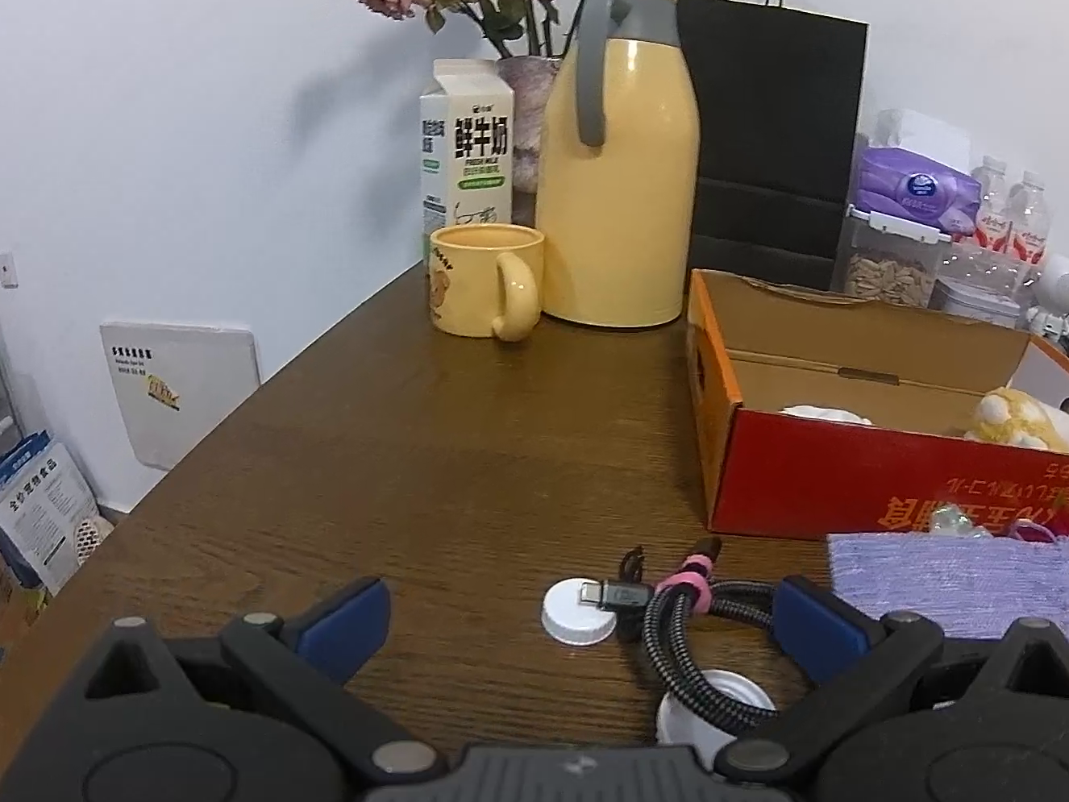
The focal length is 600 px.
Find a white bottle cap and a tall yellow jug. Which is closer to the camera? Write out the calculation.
White bottle cap: pixel (576, 624), depth ≈ 22.4 cm
Tall yellow jug: pixel (620, 129), depth ≈ 42.3 cm
Depths: 22.4 < 42.3
Answer: white bottle cap
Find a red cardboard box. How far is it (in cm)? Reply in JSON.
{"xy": [763, 346], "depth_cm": 46.7}
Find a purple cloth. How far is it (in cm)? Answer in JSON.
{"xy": [970, 583], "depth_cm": 18.3}
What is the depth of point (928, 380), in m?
0.463
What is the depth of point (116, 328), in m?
0.878
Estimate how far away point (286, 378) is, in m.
0.403
